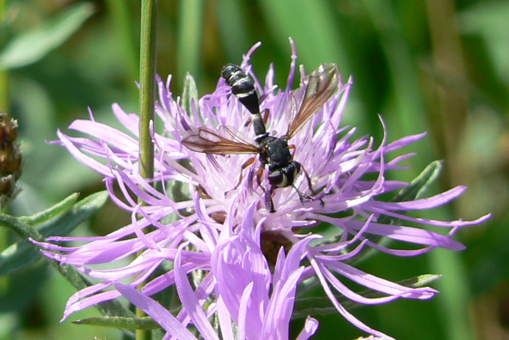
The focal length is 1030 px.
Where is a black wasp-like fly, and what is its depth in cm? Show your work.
Location: (263, 139)
Opposite edges: (210, 153), (338, 67)
Apparent span = √((338 - 210)² + (153 - 67)²) = 154 px
Physical span ≈ 1.3 cm
Depth = focal length × physical span / apparent span = 1030 × 1.3 / 154 = 8.7 cm
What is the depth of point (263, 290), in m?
0.072
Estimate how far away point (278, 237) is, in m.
0.084
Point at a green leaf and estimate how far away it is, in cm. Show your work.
Location: (348, 304)
Opposite edges: (292, 315), (440, 276)
Apparent span = √((440 - 292)² + (315 - 276)²) = 153 px
Physical span ≈ 1.1 cm
Depth = focal length × physical span / apparent span = 1030 × 1.1 / 153 = 7.4 cm
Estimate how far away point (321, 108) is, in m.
0.093
